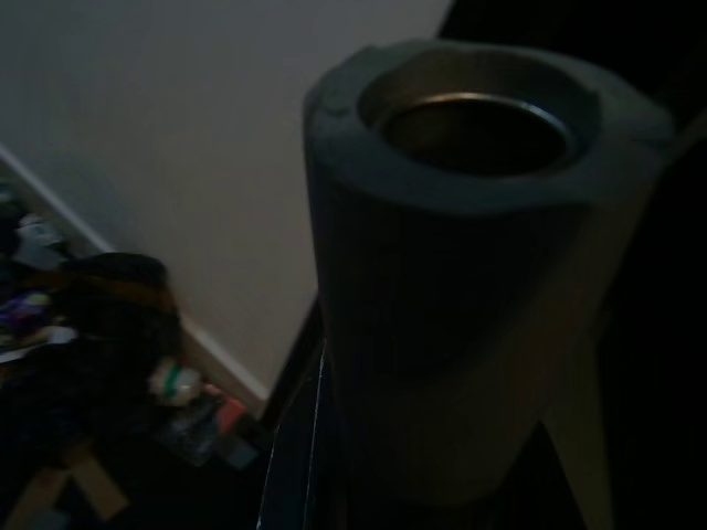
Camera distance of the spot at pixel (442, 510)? 2.4 in
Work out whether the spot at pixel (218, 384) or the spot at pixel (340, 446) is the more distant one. The spot at pixel (218, 384)
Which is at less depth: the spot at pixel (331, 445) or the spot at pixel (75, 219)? The spot at pixel (331, 445)
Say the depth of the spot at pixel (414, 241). 1.5 in
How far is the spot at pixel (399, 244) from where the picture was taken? 1.6 in
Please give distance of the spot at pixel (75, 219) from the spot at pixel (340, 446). 29.1 in
